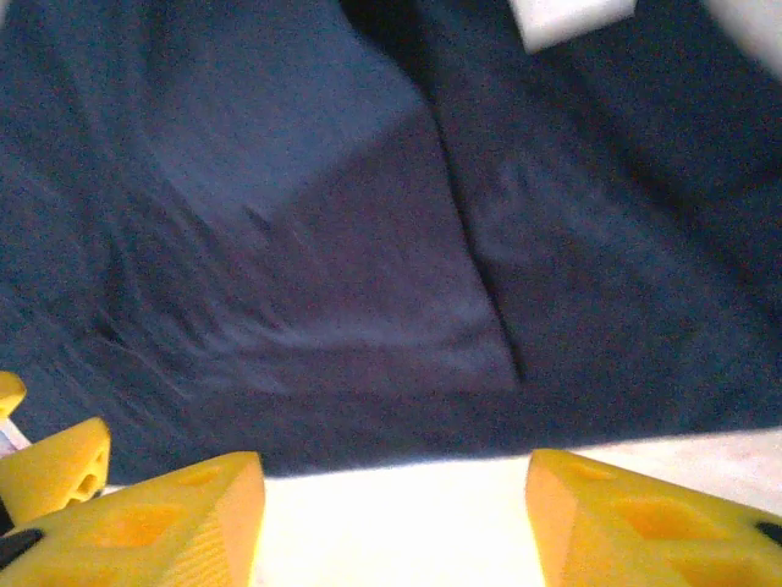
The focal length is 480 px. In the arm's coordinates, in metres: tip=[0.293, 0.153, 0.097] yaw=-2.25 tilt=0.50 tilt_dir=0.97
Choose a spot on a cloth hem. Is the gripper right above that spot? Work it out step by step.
Cloth hem: pixel (403, 428)
Where the gripper would land: (514, 292)
Gap right in the image ≈ -0.042 m
Gap up in the image ≈ -0.080 m
Image right, in the arm's axes = (cos(yaw), sin(yaw)) = (cos(-2.25), sin(-2.25)) = (-0.628, -0.778)
Image up, in the arm's axes = (-sin(yaw), cos(yaw)) = (0.778, -0.628)
Move = gap right · image right + gap up · image up = -0.042 · (-0.628, -0.778) + (-0.080) · (0.778, -0.628) = (-0.036, 0.083) m
Target = tip + move = (0.293, 0.153) + (-0.036, 0.083) = (0.257, 0.236) m
Distance to move = √((-0.036)² + 0.083²) = 0.090 m
Lined up (within 0.02 m)? 0.090 ≥ 0.02, so no
